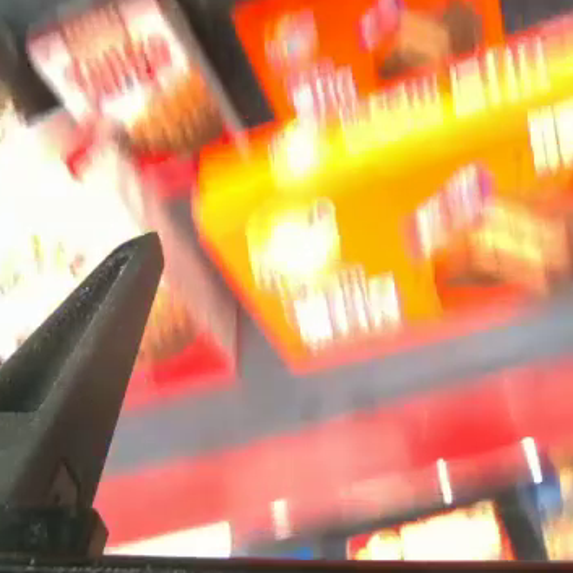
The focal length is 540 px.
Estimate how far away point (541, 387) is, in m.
0.218
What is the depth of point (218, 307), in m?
0.277
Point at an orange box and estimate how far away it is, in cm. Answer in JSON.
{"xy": [331, 44], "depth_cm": 36.8}
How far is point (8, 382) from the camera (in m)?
0.081
